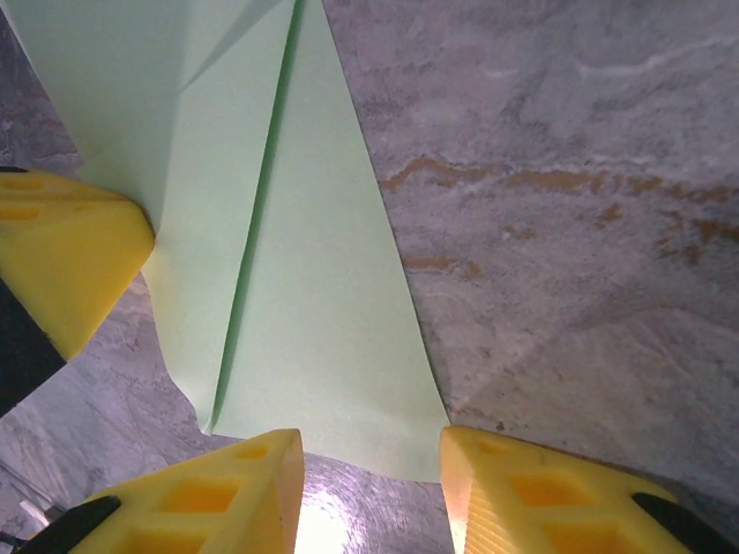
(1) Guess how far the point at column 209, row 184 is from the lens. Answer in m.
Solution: Somewhere near 0.106 m.
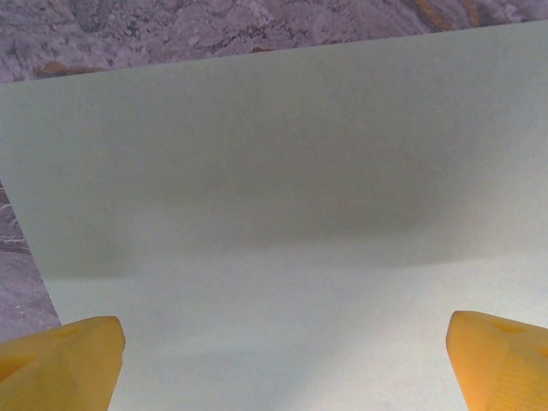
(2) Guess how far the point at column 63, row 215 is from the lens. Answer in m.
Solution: Somewhere near 0.102 m.
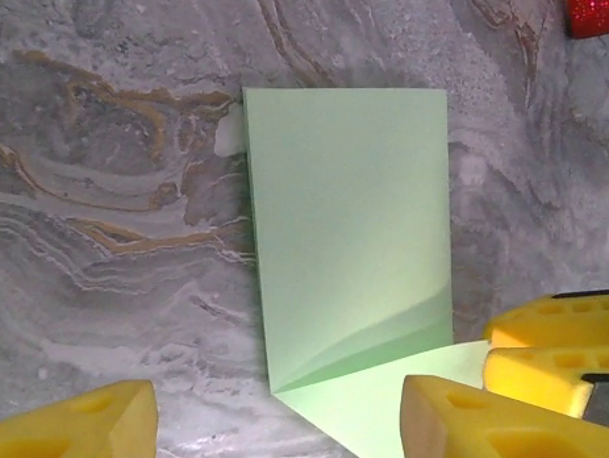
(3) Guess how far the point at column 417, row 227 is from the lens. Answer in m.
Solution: Somewhere near 0.222 m.
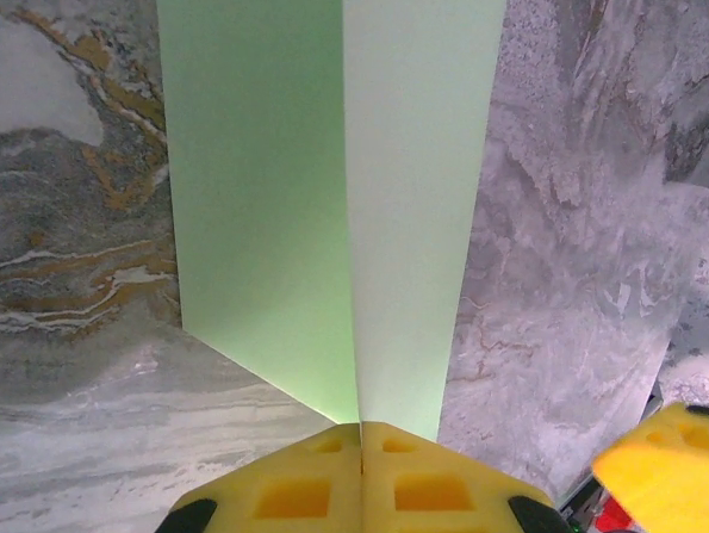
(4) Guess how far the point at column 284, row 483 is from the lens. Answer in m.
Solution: Somewhere near 0.070 m.
